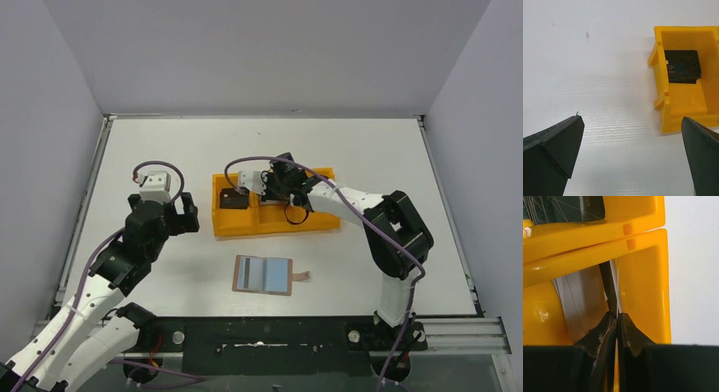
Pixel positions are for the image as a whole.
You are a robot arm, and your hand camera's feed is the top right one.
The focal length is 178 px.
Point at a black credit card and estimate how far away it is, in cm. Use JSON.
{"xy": [682, 65], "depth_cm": 36.5}
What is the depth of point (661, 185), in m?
0.31
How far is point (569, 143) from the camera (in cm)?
12.0
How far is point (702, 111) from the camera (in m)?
0.35
